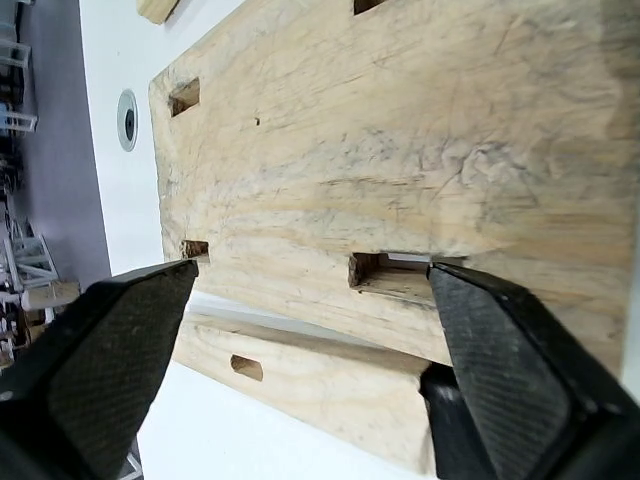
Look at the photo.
Which of the two, the surface at 131,404 or the seat board @ 399,129, is further from the camera?
The seat board @ 399,129.

Which of the two, the surface at 191,362 or the surface at 325,180, is further from the camera?
The surface at 191,362.

Which of the two, the surface at 171,109 or the surface at 443,296, is further from the camera?
The surface at 171,109.

